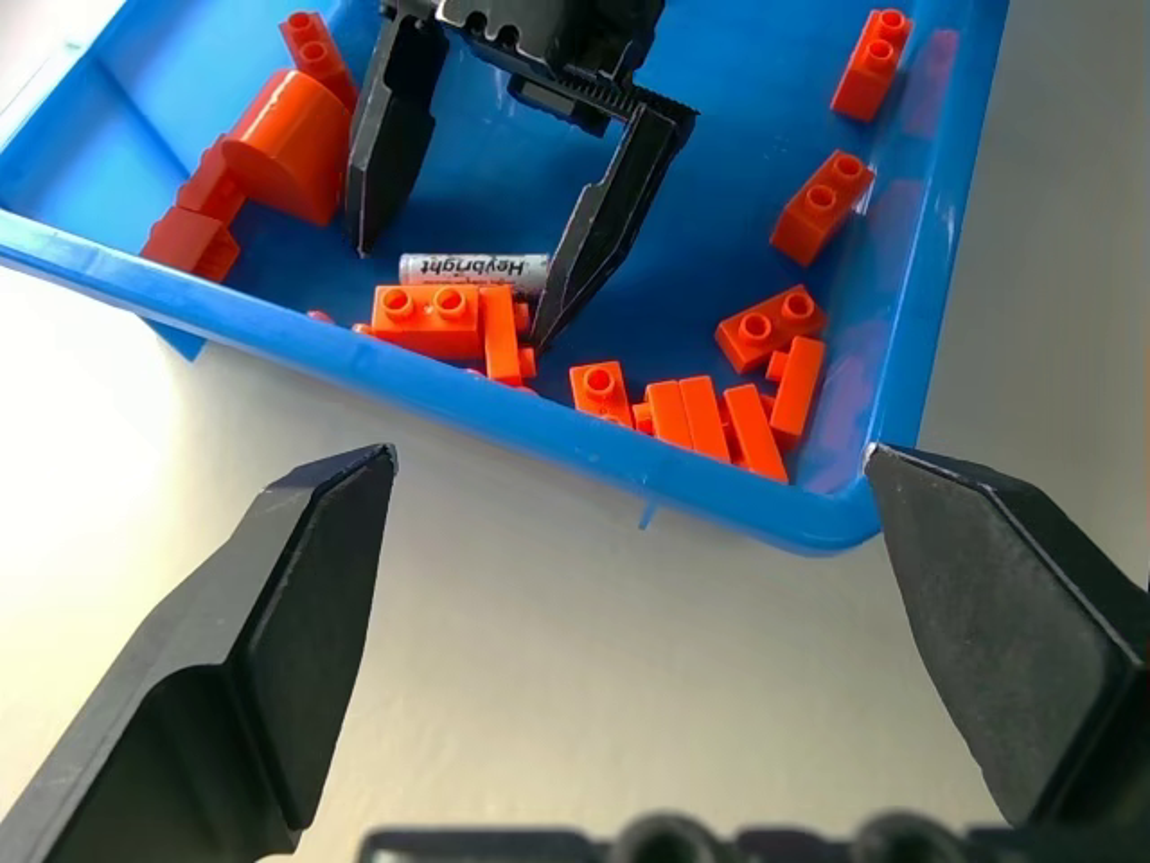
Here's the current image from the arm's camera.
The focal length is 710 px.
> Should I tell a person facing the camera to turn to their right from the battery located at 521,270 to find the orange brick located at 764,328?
No
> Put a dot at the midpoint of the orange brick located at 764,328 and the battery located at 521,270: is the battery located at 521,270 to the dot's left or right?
Left
